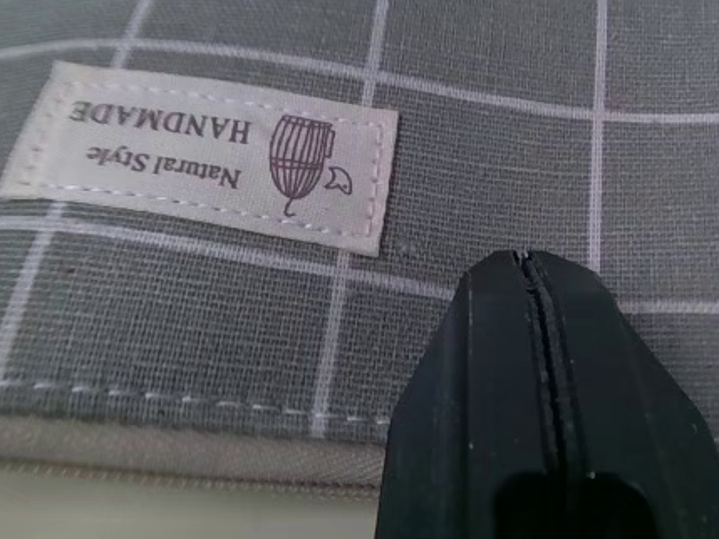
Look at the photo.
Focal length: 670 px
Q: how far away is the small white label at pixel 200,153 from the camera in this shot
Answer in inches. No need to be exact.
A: About 4 in.
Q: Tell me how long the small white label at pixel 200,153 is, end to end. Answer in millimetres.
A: About 59 mm.
